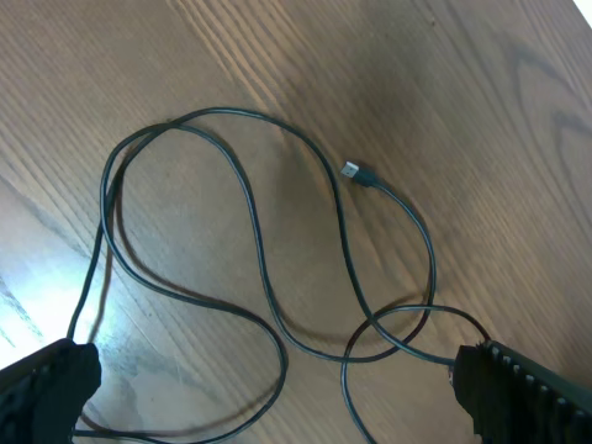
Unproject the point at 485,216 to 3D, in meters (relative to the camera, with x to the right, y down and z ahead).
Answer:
(0.187, -0.005, 0.404)

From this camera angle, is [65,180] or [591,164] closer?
[65,180]

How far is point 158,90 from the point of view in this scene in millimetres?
329

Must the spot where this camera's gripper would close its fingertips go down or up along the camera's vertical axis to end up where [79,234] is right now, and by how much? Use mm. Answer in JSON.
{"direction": "up", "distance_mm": 23}

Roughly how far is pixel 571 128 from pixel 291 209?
1.039 feet

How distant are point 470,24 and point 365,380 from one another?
1.187 ft

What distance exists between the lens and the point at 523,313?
412mm

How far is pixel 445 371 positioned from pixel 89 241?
1.127 ft

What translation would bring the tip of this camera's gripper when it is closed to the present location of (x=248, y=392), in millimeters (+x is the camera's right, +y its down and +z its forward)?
(-36, 113, 247)

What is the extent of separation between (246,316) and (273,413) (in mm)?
90

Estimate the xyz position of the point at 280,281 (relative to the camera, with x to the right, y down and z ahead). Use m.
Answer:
(-0.014, 0.052, 0.351)

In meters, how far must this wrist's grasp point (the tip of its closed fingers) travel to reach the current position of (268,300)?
0.256

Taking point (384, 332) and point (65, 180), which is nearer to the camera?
point (65, 180)

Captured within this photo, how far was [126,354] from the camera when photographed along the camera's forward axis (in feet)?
1.046

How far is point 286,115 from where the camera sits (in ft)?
1.166

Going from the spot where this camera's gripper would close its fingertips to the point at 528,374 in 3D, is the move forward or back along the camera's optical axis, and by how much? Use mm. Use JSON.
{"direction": "back", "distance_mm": 17}

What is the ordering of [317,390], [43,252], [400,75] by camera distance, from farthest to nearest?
[400,75] → [317,390] → [43,252]

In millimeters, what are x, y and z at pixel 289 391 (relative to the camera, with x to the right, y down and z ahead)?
(-6, 149, 351)

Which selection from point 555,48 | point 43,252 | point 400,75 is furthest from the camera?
point 555,48

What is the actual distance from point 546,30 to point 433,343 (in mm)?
345

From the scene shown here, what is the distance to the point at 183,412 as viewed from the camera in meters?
0.329

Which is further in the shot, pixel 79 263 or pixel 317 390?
pixel 317 390

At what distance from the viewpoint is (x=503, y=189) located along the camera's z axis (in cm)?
41.0

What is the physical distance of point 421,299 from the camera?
384 mm

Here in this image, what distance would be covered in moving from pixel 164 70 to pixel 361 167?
0.191 m

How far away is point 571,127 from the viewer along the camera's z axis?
432 millimetres

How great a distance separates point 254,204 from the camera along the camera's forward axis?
0.347 meters
